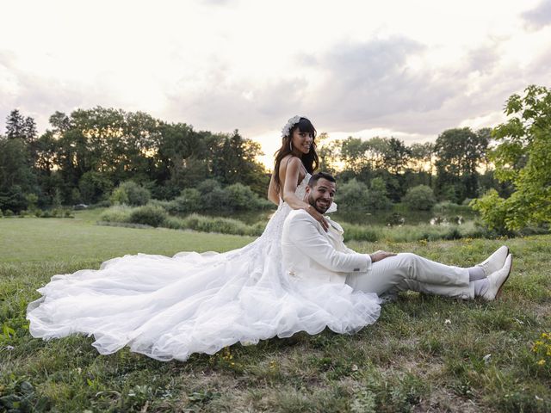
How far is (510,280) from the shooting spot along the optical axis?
187 inches

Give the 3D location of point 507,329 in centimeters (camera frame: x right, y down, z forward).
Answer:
(201, 107, 317)

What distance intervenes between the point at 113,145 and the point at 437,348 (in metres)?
54.9

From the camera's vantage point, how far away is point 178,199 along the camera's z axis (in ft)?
138

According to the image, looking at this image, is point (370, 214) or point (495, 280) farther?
point (370, 214)

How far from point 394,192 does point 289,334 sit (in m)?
55.1

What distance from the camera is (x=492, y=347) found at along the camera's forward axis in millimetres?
2768

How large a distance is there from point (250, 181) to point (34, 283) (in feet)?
166

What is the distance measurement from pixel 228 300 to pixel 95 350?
1223 millimetres

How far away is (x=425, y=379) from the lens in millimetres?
2412

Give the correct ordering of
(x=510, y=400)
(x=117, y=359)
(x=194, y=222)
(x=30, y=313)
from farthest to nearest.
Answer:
(x=194, y=222) > (x=30, y=313) > (x=117, y=359) > (x=510, y=400)

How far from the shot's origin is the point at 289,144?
178 inches

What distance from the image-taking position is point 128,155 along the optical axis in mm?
52125

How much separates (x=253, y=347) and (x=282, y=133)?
101 inches

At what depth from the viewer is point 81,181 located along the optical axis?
1785 inches

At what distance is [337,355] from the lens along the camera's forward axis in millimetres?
2846

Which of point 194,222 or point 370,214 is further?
point 370,214

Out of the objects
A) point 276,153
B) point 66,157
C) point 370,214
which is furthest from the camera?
point 66,157

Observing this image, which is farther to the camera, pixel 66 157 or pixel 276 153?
pixel 66 157

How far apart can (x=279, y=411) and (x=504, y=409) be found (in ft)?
4.18

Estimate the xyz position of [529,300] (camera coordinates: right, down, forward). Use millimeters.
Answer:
(2741, 1016, 3949)

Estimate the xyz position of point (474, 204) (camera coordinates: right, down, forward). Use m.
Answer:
(4.74, -0.05, 8.72)

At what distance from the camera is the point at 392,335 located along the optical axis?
3217mm
